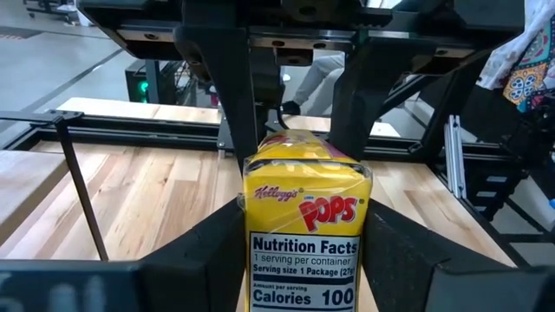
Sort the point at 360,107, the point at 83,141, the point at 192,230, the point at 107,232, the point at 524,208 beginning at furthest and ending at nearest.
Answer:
the point at 524,208
the point at 83,141
the point at 107,232
the point at 360,107
the point at 192,230

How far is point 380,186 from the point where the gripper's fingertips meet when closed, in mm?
424

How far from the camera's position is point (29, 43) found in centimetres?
352.4

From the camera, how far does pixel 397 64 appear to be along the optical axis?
115mm

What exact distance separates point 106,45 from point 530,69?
4.868 m

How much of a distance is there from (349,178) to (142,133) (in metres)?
0.510

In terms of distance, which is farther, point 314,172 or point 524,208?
point 524,208

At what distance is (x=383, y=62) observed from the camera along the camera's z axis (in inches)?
4.52

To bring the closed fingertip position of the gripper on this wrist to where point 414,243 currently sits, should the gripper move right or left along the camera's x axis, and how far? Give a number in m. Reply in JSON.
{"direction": "right", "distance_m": 0.022}

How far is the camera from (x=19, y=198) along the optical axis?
0.595 feet

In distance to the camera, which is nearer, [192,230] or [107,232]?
[192,230]

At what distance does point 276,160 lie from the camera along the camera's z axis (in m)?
0.093

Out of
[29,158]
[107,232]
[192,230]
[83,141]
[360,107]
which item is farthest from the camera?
[83,141]

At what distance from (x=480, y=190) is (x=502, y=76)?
2503 mm

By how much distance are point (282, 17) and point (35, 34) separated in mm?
5358

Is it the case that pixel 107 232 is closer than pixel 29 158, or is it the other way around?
pixel 29 158

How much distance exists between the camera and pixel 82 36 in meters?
4.161

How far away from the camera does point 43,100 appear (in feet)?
7.852

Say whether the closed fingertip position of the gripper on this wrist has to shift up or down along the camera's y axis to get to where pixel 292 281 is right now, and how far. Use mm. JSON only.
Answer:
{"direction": "down", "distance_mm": 21}

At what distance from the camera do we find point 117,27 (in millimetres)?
124

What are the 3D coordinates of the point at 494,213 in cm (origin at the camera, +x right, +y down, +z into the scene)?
(51.7, 13.3, 66.7)

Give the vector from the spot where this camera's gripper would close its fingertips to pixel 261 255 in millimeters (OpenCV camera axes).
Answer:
(-16, 12, -19)

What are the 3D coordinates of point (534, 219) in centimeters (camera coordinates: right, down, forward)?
(171.2, 41.2, 186.4)

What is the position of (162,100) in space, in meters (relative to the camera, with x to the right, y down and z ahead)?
(-0.688, -0.338, 1.648)

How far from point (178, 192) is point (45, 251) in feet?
0.537

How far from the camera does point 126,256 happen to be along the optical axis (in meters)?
0.320

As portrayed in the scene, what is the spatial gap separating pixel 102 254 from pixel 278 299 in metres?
0.283
